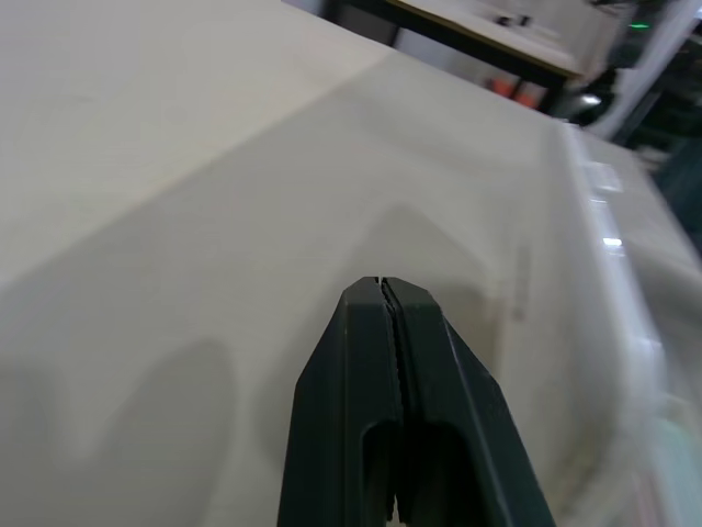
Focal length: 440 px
Along the viewing direction, how far away is the surface at [67, 256], in inches? Roughly is fine. Format: JSON
Answer:
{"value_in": 6}
Along the viewing direction, how far away is the surface at [192, 183], in inches? Roughly is fine. Format: JSON
Answer:
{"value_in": 8}
Along the viewing direction, how far away is the surface at [222, 172], in inches? Roughly is fine. Format: JSON
Answer:
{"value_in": 9}
Along the viewing direction, how far away is the surface at [454, 272], in inches? Roughly is fine. Format: JSON
Answer:
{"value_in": 8}
Along the viewing direction, how far away is the surface at [195, 163], in inches? Roughly is fine. Format: JSON
Answer:
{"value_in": 9}
Along the viewing direction, how far away is the surface at [90, 217], in inches? Roughly is fine. Format: JSON
Answer:
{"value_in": 7}
I'd like the distance from the camera to the surface at [109, 228]. In inches, please. Roughly is fine. Format: JSON
Answer:
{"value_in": 7}
